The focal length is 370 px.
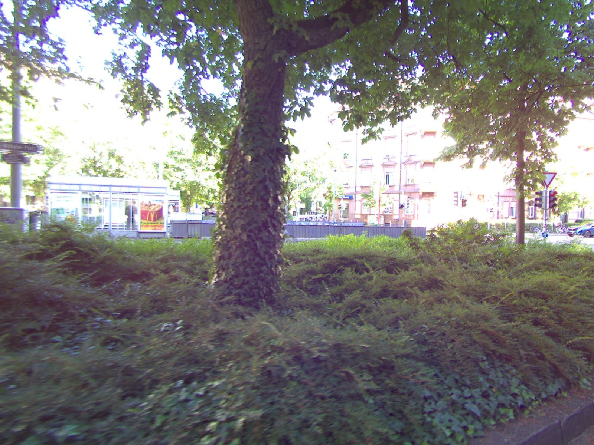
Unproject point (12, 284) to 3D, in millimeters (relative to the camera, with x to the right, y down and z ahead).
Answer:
(-2635, 556, 3479)

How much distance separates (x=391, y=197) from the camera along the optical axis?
44.9 m

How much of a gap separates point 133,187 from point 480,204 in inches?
1697

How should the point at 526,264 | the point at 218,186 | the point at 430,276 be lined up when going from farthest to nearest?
the point at 526,264 > the point at 430,276 > the point at 218,186

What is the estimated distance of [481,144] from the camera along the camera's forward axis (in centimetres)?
1312

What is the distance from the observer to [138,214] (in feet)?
61.3

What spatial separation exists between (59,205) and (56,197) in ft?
1.32

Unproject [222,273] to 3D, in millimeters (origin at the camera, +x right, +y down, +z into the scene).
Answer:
(-764, 506, 3804)

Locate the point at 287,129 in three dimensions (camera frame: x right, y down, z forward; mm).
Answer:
(-130, -1174, 4829)

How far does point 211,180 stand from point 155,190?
52.9 ft

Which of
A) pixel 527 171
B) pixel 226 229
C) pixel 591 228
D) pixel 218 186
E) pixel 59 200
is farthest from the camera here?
pixel 591 228

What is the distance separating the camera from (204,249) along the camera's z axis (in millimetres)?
3937

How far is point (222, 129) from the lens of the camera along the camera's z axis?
13.7 ft

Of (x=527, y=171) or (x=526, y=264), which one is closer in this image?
(x=526, y=264)

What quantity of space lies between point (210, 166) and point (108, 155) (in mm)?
34461

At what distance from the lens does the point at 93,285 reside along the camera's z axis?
4956 millimetres

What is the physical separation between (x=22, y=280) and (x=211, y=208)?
1916 millimetres

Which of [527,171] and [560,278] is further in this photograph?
[527,171]

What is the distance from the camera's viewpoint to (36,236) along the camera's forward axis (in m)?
4.95

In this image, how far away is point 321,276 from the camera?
549 cm

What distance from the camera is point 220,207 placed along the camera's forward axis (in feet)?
12.9

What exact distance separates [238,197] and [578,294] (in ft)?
13.3

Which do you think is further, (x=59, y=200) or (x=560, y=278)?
(x=59, y=200)
